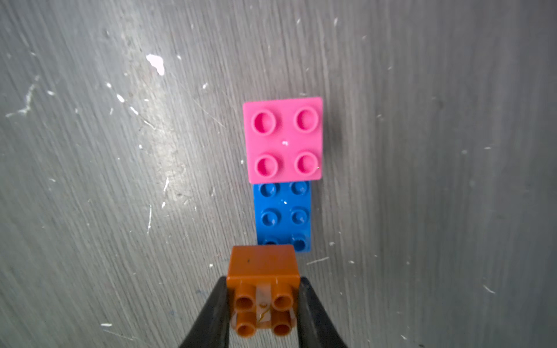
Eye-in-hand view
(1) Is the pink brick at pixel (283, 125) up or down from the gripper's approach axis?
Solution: up
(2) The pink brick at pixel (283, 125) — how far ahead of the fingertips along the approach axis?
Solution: 1.5 centimetres
